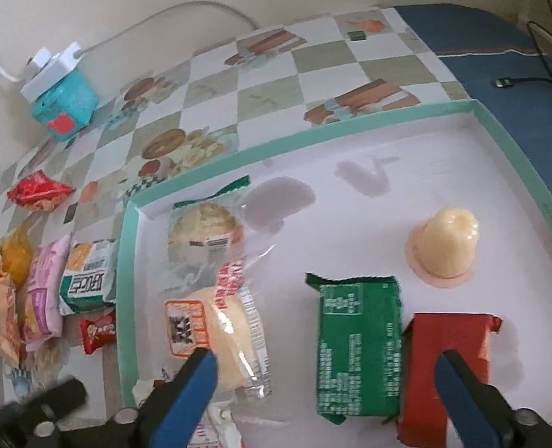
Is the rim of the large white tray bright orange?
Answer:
No, the rim is teal.
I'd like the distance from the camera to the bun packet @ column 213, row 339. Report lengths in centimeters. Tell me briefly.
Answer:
It's 14.1 centimeters away.
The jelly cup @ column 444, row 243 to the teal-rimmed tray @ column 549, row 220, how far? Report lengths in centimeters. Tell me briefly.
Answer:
Around 8.8 centimeters.
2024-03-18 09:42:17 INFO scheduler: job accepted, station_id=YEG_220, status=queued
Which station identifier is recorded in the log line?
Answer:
The recorded station identifier is YEG_220.
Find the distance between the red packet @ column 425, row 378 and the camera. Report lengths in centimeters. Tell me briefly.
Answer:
12.0 centimeters.
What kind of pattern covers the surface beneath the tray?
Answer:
The surface is covered with a checked pattern decorated with pictures of food.
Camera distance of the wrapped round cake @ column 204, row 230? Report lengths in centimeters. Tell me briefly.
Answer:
I'd estimate 20.6 centimeters.
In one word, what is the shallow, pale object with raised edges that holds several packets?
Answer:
Tray
